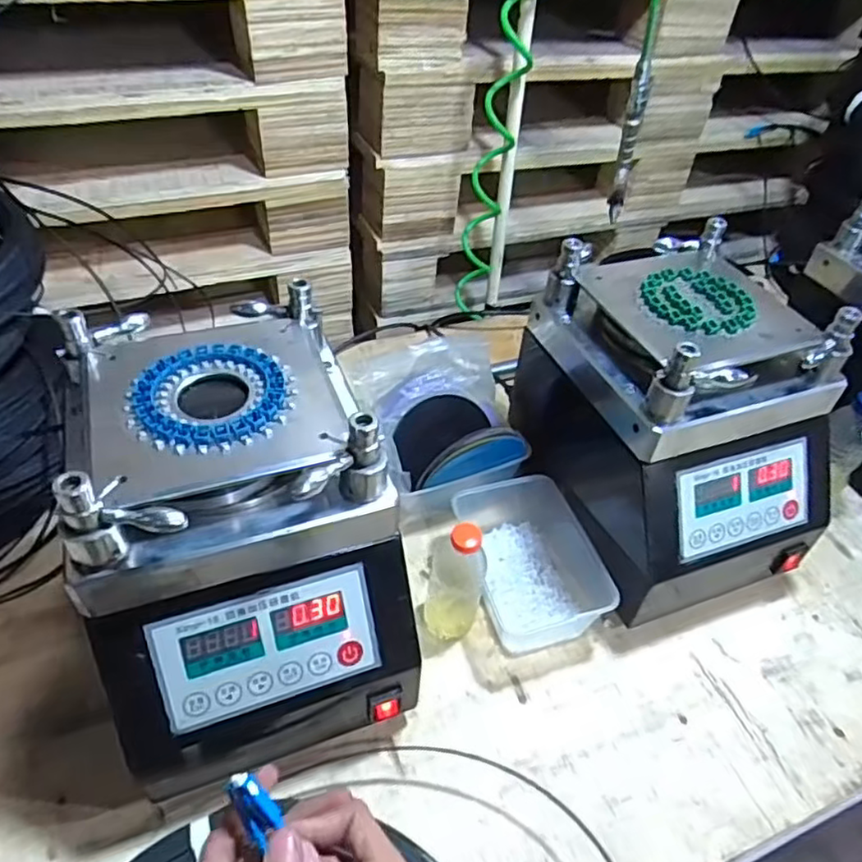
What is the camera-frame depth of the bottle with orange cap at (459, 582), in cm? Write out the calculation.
Edge pixels: (462, 522), (448, 643)
True size parallel to the image plane ~ 11.4 cm
Size in the image = sqrt((462 - 448)**2 + (643 - 522)**2) = 122 px
Focal length ~ 650 px
Depth = focal length * true size / size in the image = 650 * 11.4 / 122 = 60.7 cm
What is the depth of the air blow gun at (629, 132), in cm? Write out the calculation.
Edge pixels: (646, 61), (612, 224)
True size parallel to the image plane ~ 20.4 cm
Size in the image = sqrt((646 - 612)**2 + (224 - 61)**2) = 167 px
Depth = focal length * true size / size in the image = 650 * 20.4 / 167 = 79.4 cm
